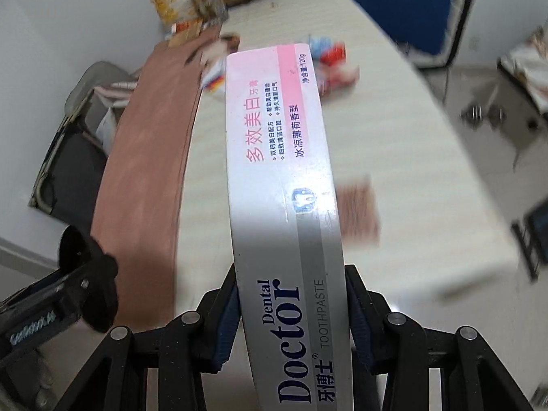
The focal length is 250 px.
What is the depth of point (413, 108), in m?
0.331
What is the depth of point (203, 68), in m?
0.509
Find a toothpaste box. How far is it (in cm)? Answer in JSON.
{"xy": [286, 244], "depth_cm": 9.9}
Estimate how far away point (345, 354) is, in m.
0.092
